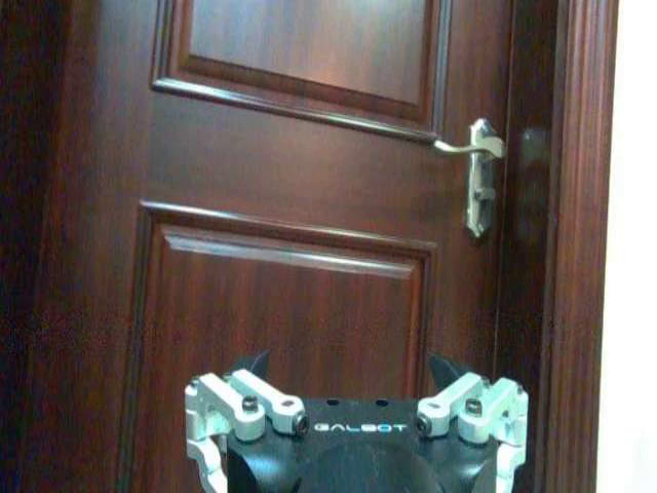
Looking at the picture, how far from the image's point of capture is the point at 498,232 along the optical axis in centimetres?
56.1

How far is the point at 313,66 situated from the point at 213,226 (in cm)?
24.0

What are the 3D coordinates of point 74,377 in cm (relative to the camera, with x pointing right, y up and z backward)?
(-35.0, -12.9, -44.9)

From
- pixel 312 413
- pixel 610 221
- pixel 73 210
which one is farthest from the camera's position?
pixel 610 221

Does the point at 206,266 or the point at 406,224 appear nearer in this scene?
the point at 206,266

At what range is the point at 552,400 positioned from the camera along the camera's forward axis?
450 mm

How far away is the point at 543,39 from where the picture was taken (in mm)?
512

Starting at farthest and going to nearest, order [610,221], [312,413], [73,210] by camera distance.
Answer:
[610,221] → [73,210] → [312,413]

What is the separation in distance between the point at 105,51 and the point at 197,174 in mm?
174

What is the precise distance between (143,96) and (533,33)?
59.8 cm

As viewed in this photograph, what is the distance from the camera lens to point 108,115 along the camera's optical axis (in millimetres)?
460

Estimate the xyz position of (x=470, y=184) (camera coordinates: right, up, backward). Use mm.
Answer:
(228, 82, -553)

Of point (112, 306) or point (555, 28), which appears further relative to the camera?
point (555, 28)

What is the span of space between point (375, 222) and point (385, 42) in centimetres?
22.1

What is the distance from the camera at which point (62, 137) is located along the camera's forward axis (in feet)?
1.47

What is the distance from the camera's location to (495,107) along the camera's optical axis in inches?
22.56

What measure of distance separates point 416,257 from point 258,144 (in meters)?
0.28

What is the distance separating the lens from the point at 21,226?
0.41 meters

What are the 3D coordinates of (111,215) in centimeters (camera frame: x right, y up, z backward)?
(-30.7, 3.6, -46.0)

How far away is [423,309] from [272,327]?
0.24 metres

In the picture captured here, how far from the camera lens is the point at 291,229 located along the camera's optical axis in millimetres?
506

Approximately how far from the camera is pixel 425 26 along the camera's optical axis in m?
0.56
